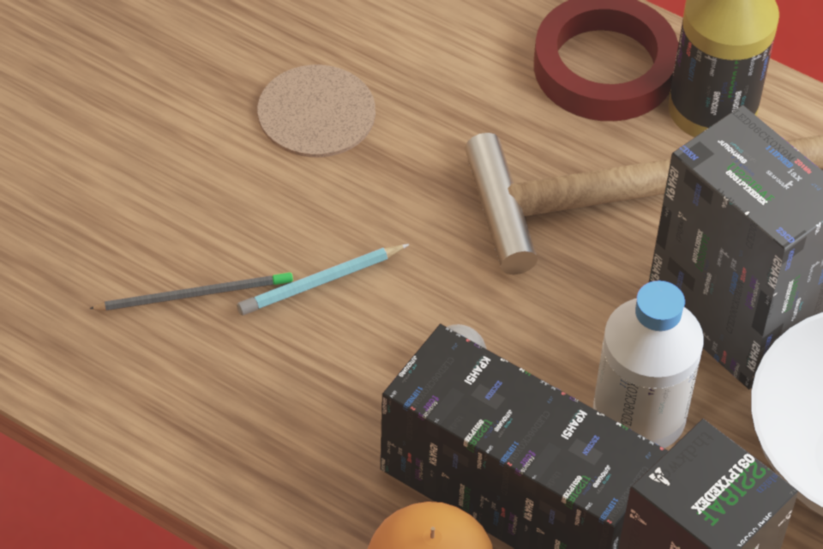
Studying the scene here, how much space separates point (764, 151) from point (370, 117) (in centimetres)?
33.7

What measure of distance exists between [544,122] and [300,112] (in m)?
0.182

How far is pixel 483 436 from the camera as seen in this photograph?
4.669 feet

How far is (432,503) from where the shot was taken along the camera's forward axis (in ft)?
4.673

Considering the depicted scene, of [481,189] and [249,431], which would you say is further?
[481,189]

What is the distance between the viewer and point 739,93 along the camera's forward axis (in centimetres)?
165.0

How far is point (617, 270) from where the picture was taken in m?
1.618

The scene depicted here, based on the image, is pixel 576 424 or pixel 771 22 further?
pixel 771 22

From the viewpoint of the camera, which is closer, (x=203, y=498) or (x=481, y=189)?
(x=203, y=498)

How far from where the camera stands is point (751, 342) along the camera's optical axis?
1.523 metres

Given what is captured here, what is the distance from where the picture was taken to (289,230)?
163.3cm

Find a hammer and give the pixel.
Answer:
(562, 193)

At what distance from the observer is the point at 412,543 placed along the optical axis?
4.581 ft

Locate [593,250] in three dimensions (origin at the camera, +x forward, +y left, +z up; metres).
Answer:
(1.629, -0.130, 0.017)

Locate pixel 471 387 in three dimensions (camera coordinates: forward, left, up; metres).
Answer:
(1.445, -0.038, -0.071)

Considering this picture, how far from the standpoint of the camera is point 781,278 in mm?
1461

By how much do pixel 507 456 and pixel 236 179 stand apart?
14.09 inches

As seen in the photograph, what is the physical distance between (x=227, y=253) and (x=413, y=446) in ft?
0.782
